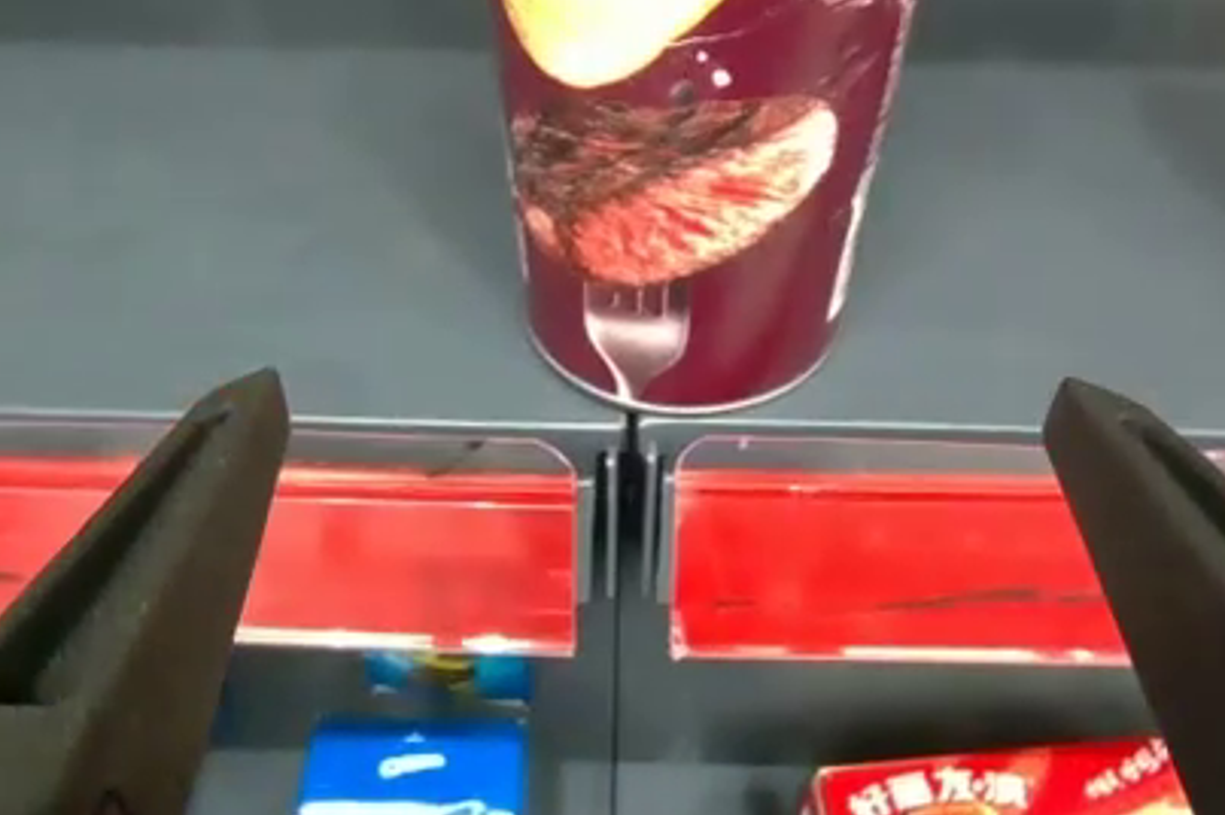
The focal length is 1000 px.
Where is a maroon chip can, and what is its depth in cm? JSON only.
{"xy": [715, 132], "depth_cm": 14.8}
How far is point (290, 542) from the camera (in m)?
0.196
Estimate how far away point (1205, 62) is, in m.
0.270
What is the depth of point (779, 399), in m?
0.194
